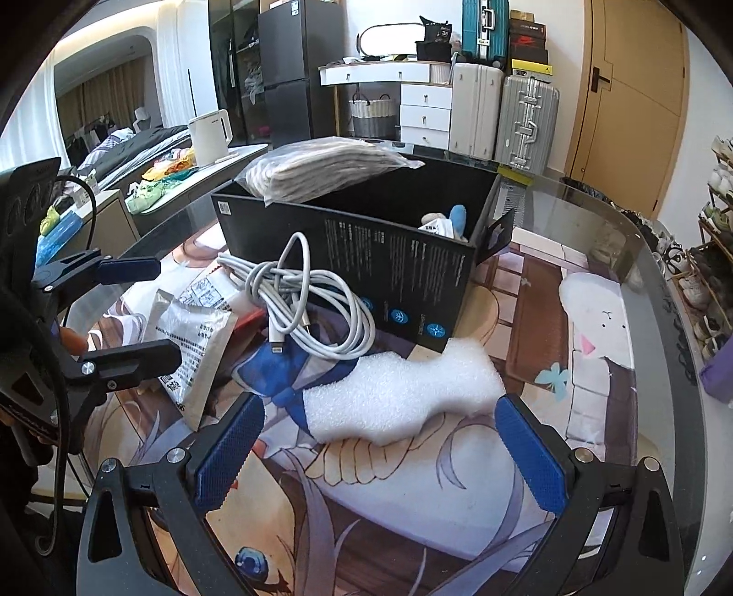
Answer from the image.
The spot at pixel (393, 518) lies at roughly 0.101 m from the camera.
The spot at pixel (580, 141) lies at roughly 1.375 m from the camera.
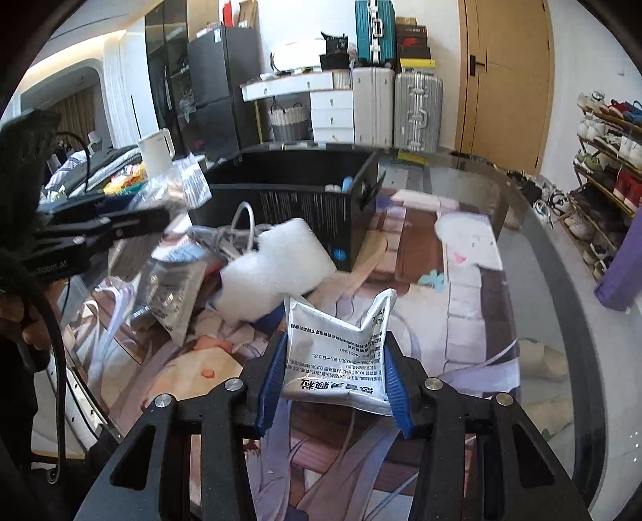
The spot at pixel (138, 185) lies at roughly 0.825 m from the camera.
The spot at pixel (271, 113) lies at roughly 1.706 m from the camera.
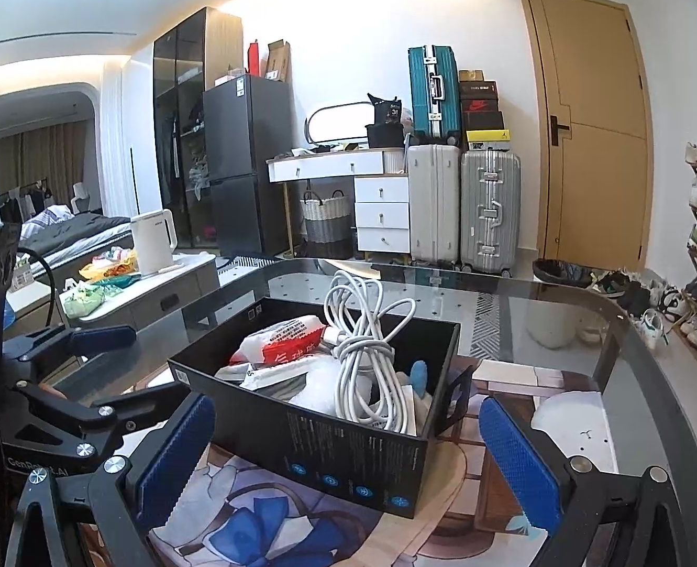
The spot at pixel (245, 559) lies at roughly 0.122 m from the camera.
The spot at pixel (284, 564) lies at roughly 0.121 m from the camera.
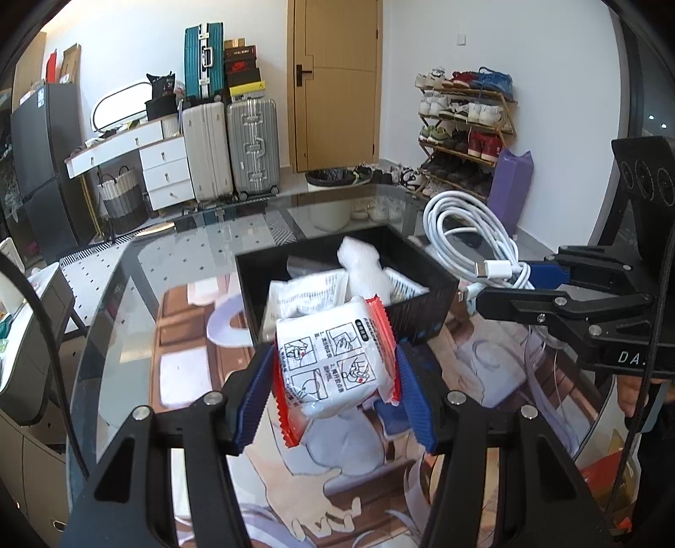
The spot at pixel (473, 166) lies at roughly 1.423 m from the camera.
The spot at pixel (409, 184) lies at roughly 1.885 m from the camera.
